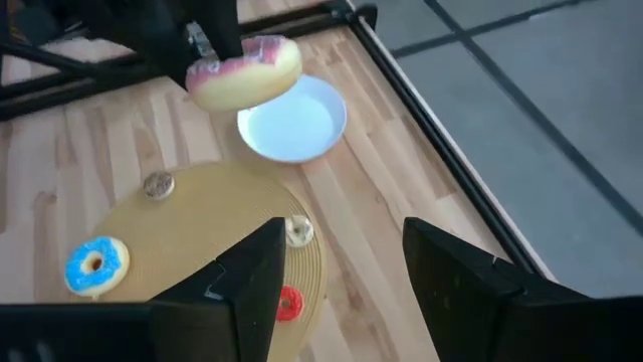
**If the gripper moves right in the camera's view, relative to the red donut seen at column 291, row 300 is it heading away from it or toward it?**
away from it

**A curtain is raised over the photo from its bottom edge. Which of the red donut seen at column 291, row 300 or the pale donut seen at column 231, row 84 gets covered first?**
the red donut

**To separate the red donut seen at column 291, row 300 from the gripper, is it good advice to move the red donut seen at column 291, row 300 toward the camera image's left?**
yes

